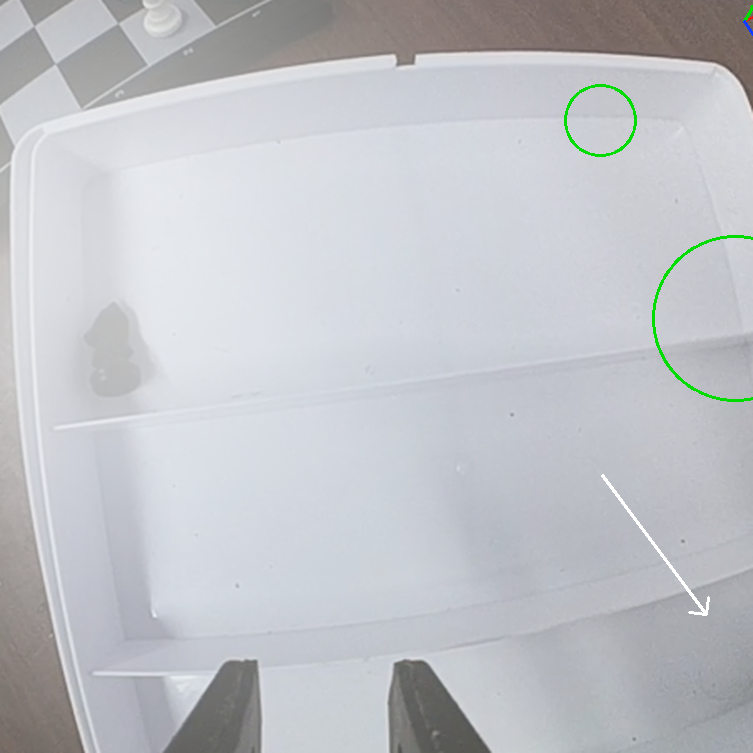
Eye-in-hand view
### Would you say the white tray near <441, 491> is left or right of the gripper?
right

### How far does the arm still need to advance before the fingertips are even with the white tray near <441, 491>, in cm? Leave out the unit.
9

